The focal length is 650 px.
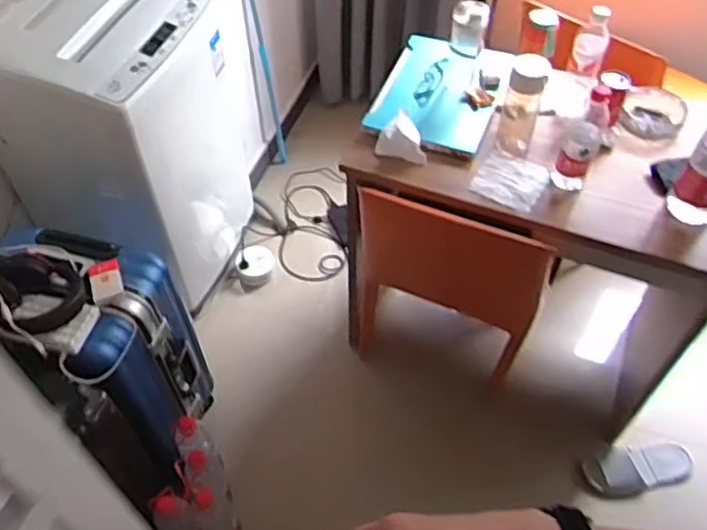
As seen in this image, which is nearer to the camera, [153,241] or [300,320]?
[153,241]

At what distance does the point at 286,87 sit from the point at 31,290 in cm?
161.8

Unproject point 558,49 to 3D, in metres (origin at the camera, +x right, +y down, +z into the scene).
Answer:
(0.445, -0.470, 1.446)

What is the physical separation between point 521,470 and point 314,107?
1.630m

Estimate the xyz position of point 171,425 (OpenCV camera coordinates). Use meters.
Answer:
(-0.455, 0.402, 1.601)

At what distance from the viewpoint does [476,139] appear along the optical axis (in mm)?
1490

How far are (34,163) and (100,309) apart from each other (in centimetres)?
59.8

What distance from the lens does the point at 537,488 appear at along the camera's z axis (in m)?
1.851

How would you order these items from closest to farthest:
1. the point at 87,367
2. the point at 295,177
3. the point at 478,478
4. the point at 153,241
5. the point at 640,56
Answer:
1. the point at 87,367
2. the point at 640,56
3. the point at 153,241
4. the point at 478,478
5. the point at 295,177

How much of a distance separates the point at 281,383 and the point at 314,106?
3.819ft

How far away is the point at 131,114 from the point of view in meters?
1.446

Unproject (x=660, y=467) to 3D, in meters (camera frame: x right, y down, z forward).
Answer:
(0.812, 0.538, 1.781)

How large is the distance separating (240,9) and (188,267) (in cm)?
81.6

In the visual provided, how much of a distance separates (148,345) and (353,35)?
165.7 centimetres

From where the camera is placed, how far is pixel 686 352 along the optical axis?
197.9 centimetres

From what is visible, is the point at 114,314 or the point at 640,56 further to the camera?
the point at 640,56

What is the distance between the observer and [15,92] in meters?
1.445

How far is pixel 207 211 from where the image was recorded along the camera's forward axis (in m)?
2.278

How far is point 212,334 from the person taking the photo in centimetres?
226.9

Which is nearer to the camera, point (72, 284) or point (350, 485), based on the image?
point (72, 284)

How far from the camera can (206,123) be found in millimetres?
2057

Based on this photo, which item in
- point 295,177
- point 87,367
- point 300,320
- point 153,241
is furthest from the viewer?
point 295,177

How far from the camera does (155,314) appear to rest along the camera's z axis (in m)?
1.360
